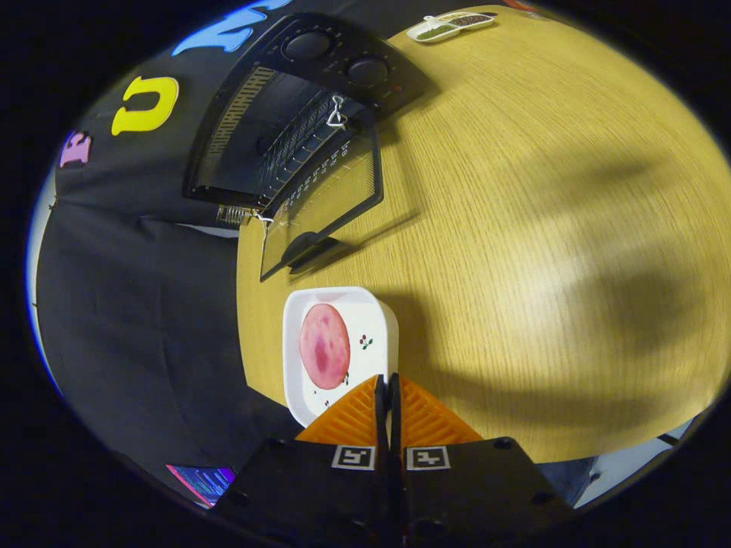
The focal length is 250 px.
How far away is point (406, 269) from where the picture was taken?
0.646ft

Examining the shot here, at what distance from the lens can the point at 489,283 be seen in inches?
5.59

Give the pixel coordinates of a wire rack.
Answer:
(296,141)

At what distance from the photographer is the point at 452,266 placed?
0.541 ft

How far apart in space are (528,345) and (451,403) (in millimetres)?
78

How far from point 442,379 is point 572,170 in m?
0.192

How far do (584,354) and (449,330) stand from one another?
0.097 meters

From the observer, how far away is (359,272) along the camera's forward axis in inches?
9.53

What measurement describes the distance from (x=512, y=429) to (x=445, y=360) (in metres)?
0.082

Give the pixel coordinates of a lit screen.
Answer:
(201, 479)

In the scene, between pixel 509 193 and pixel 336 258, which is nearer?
pixel 509 193

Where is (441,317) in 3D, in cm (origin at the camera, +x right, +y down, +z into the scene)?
(5.4, 3.6, 16.8)

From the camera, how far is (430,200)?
0.602 ft

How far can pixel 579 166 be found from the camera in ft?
0.305

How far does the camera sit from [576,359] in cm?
9.2

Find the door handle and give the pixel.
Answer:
(308, 248)

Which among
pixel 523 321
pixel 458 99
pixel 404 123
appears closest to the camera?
pixel 523 321

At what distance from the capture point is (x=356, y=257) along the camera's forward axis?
24.7 centimetres

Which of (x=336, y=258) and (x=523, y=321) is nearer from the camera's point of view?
(x=523, y=321)

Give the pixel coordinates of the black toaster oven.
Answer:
(258, 129)

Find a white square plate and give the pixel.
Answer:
(372, 320)

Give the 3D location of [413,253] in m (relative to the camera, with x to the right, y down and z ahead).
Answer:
(0.038, -0.019, 0.192)
